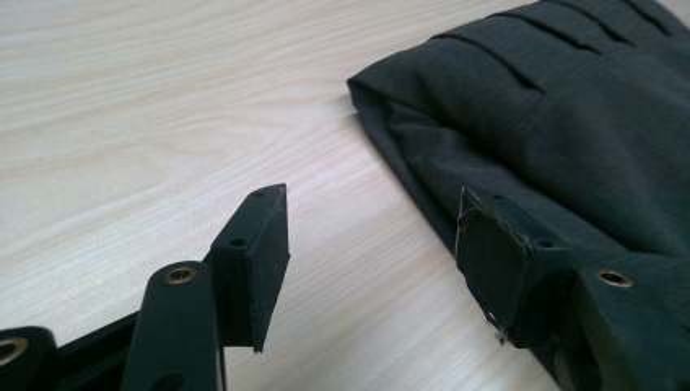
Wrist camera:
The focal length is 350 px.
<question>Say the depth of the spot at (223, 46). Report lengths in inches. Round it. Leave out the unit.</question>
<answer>9</answer>
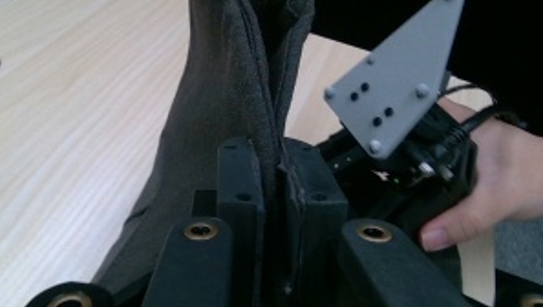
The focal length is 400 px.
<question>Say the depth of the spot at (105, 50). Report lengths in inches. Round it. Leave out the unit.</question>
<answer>17</answer>
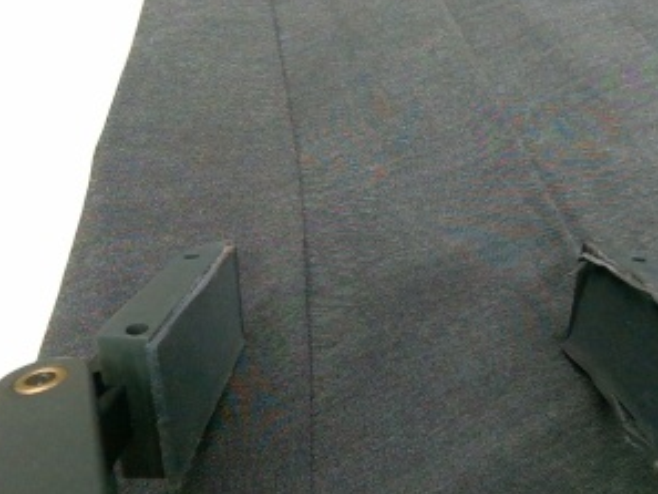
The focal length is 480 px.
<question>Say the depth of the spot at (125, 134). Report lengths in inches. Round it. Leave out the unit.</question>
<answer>5</answer>
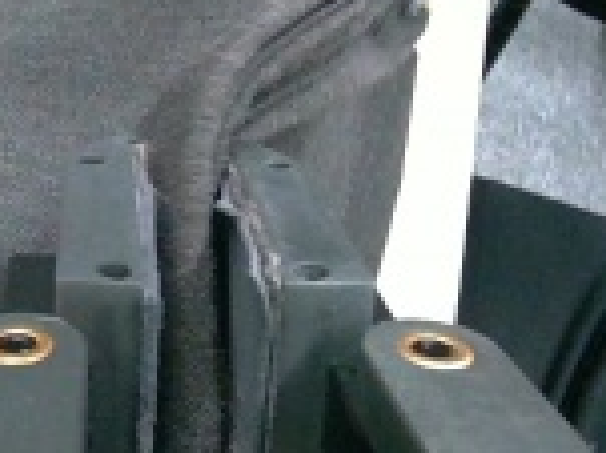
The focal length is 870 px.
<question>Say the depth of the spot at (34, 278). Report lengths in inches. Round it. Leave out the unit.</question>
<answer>3</answer>
